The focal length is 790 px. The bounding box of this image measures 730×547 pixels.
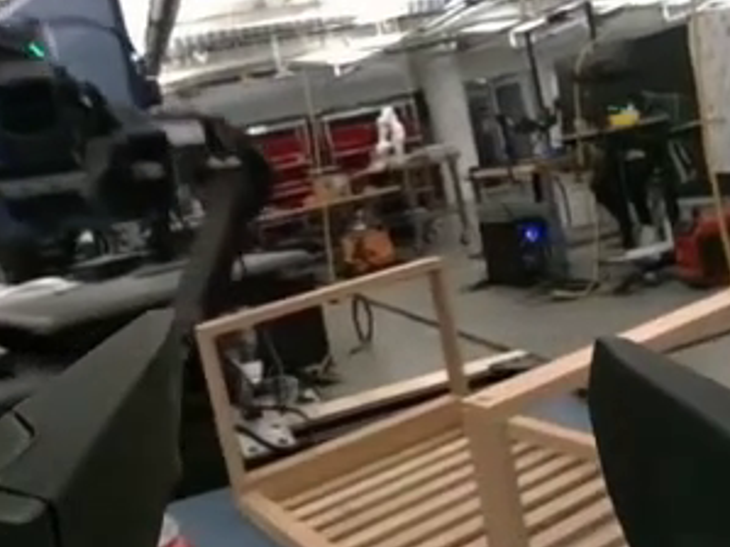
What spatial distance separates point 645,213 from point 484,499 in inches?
196.20

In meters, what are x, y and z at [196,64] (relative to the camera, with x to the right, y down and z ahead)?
(-1.080, -1.335, 4.968)

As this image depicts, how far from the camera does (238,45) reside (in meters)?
4.99

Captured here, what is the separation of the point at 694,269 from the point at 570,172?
1.03 metres

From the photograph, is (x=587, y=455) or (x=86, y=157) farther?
(x=587, y=455)

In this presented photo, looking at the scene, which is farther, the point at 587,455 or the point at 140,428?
the point at 587,455

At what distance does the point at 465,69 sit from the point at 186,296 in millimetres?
4755

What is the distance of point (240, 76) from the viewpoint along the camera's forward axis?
5.03m

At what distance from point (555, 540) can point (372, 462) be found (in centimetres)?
24.0

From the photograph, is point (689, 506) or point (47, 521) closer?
point (47, 521)

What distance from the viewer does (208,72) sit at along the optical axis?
499.2cm

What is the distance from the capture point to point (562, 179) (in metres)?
5.25

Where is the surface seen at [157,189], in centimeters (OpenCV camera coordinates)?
(-15.5, -6.3, 58.2)

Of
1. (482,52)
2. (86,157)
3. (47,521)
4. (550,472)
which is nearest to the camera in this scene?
(47,521)

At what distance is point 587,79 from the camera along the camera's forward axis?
5.04m

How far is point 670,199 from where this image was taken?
16.255 feet

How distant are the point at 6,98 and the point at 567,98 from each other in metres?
4.99

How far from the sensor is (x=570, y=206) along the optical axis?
5305 mm

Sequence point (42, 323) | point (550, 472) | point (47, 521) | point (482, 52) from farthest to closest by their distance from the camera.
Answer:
point (482, 52)
point (42, 323)
point (550, 472)
point (47, 521)

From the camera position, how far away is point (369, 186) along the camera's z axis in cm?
523.0

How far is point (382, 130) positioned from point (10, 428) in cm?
522.0

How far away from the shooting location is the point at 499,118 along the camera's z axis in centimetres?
533.5

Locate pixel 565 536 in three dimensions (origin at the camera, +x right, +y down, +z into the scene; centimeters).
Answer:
(13.2, 17.4, 54.0)
